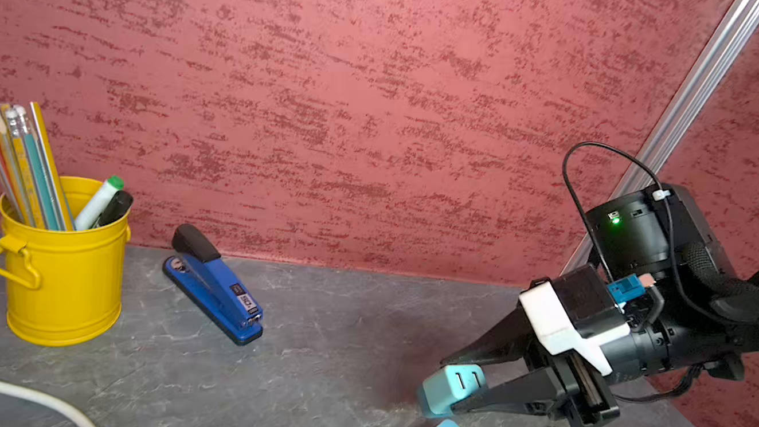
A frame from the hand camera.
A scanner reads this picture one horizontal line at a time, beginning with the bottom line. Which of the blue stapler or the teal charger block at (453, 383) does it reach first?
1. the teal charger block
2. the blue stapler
1

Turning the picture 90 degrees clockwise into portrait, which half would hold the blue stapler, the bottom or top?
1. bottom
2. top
2

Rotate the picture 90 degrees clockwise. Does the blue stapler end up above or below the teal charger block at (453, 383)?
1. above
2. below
1

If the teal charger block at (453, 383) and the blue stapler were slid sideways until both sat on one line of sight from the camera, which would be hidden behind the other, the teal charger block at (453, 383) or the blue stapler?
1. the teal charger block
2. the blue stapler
2

